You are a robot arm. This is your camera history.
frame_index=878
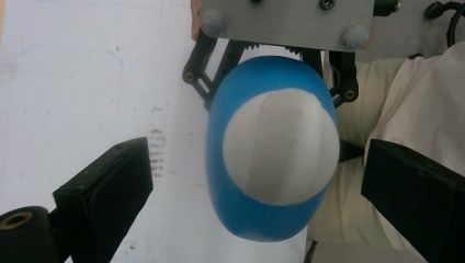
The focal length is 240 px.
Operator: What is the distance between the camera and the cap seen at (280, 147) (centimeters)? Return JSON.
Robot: {"value_cm": 6.1}
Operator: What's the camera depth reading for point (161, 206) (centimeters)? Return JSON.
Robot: {"value_cm": 36.0}
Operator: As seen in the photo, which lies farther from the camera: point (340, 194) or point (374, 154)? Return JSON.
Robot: {"value": "point (340, 194)"}
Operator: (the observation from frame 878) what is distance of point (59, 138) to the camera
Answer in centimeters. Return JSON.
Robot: {"value_cm": 37.1}
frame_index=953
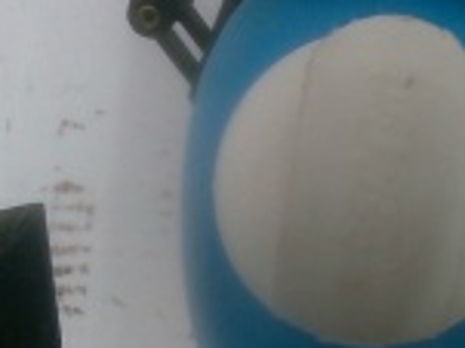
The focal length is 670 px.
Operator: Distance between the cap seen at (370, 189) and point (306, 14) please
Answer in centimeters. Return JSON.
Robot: {"value_cm": 2.7}
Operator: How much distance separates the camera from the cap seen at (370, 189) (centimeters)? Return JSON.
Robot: {"value_cm": 6.3}
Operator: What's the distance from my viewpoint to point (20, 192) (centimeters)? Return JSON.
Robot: {"value_cm": 37.5}
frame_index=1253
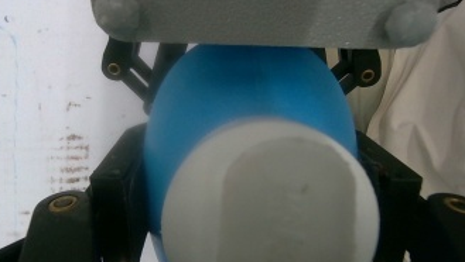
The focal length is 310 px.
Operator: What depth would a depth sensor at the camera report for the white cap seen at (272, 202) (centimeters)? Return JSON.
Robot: {"value_cm": 5.6}
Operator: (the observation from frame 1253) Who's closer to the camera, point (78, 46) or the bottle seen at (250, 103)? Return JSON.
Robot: {"value": "bottle seen at (250, 103)"}
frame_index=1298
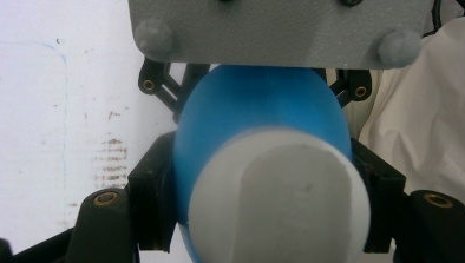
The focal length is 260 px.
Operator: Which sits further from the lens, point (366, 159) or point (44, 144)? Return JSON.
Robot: {"value": "point (44, 144)"}
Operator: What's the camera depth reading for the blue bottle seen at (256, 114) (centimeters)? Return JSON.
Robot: {"value_cm": 7.0}
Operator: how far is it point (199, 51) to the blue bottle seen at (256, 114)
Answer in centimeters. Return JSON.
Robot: {"value_cm": 2.3}
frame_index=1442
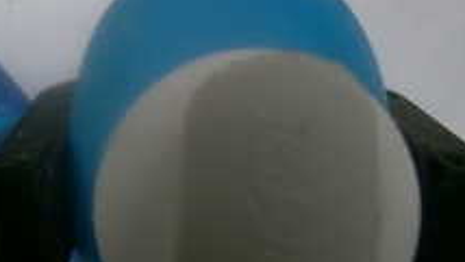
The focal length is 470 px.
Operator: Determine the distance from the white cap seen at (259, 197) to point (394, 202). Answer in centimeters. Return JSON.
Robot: {"value_cm": 1.8}
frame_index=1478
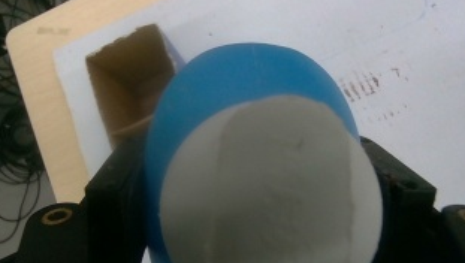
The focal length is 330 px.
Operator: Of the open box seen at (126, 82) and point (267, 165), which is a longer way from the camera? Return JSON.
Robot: {"value": "open box seen at (126, 82)"}
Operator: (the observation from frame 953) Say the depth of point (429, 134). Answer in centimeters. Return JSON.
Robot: {"value_cm": 6.2}
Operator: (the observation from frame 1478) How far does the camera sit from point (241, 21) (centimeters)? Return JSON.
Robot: {"value_cm": 53.0}
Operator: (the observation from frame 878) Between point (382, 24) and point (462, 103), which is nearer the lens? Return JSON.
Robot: {"value": "point (462, 103)"}
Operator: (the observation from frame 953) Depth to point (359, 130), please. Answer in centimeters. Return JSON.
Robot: {"value_cm": 6.2}
